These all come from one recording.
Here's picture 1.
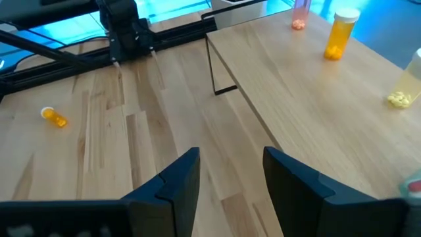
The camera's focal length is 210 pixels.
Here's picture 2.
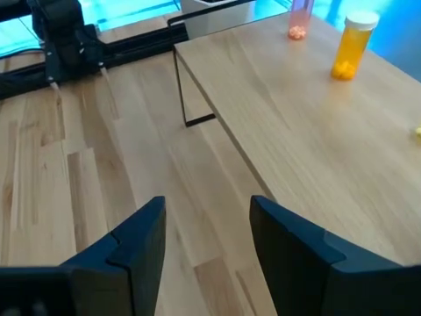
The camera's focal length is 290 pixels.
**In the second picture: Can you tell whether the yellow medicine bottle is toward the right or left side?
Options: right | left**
right

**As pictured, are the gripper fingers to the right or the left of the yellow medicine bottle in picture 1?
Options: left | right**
left

